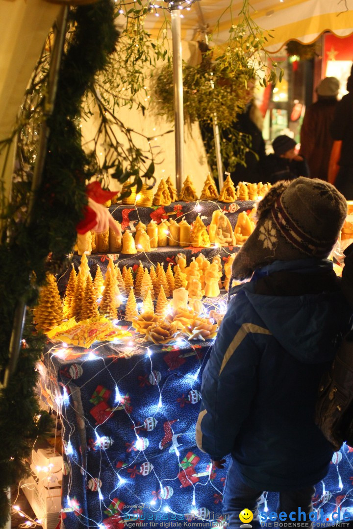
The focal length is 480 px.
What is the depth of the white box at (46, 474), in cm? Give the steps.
Edge pixels: (30, 468), (62, 468)
Physical size ~ 14.3 cm
Size in the image = 62 - 30 = 32 px
Depth = focal length * physical size / size in the image = 480 * 14.3 / 32 = 214.5 cm
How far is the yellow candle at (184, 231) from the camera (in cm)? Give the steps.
Edge pixels: (184, 219), (184, 246)
Physical size ~ 18.0 cm
Size in the image = 246 - 219 = 27 px
Depth = focal length * physical size / size in the image = 480 * 18.0 / 27 = 320.0 cm
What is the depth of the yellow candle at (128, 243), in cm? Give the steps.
Edge pixels: (128, 230), (128, 254)
Physical size ~ 15.0 cm
Size in the image = 254 - 230 = 24 px
Depth = focal length * physical size / size in the image = 480 * 15.0 / 24 = 300.0 cm
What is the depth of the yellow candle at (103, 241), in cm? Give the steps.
Edge pixels: (104, 231), (104, 253)
Physical size ~ 13.5 cm
Size in the image = 253 - 231 = 22 px
Depth = focal length * physical size / size in the image = 480 * 13.5 / 22 = 294.5 cm
